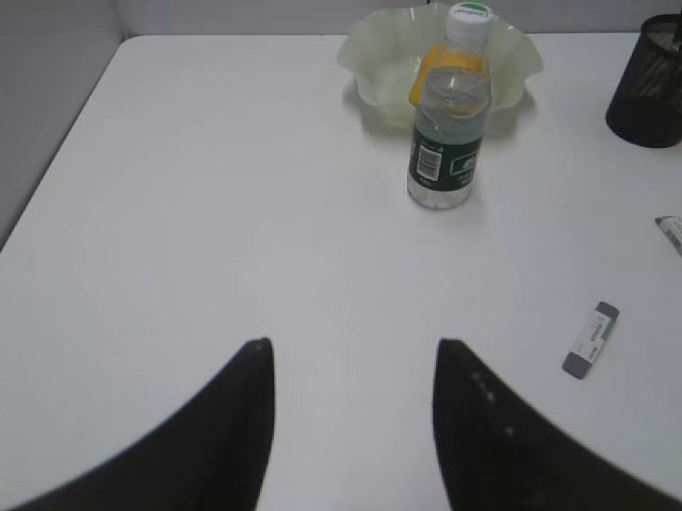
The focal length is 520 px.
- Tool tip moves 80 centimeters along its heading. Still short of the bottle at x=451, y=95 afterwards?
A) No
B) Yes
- A)
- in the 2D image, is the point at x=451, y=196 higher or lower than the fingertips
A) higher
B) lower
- A)
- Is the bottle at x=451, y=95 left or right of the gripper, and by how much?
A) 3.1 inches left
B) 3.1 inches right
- B)
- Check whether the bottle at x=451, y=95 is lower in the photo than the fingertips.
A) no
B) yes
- A)
